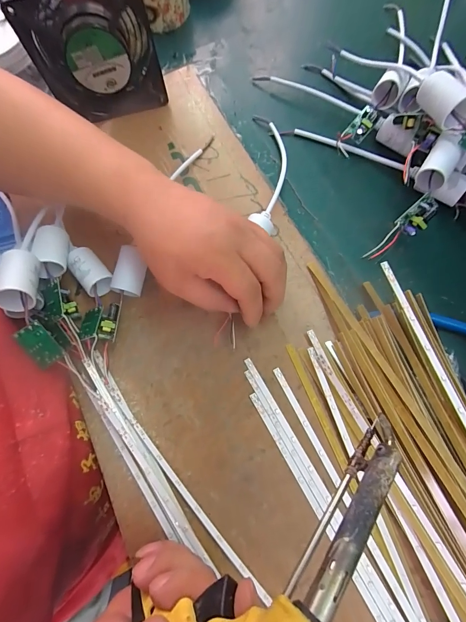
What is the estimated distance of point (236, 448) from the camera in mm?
260

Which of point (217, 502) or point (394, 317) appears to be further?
point (394, 317)

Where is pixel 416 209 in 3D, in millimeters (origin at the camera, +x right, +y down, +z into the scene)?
(170, -94, 282)

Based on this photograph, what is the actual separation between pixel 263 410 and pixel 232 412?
27 millimetres

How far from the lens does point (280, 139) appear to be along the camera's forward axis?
35.1 cm

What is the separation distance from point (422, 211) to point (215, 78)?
0.300 meters

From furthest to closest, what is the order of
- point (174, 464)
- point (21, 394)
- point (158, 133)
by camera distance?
1. point (158, 133)
2. point (174, 464)
3. point (21, 394)

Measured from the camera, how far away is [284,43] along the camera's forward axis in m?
0.394

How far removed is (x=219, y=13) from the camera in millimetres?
412

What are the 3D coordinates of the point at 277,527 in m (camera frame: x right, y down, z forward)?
(0.034, 0.166, 0.234)

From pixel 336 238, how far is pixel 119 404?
26.3cm

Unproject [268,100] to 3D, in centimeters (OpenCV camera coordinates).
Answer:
(4.3, -25.5, 37.0)

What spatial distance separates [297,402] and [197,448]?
95mm

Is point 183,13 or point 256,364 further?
point 183,13

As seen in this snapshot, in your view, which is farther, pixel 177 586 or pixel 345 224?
pixel 345 224

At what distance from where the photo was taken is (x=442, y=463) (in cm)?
21.9

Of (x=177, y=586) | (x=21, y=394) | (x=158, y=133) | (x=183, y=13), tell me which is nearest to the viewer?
(x=177, y=586)

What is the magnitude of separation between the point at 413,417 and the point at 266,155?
298 millimetres

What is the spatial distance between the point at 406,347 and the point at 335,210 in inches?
6.15

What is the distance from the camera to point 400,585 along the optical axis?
22.2 centimetres

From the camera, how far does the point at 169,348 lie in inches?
11.20

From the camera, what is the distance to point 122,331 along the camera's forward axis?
29.3 centimetres

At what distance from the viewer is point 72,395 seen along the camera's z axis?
0.269 metres
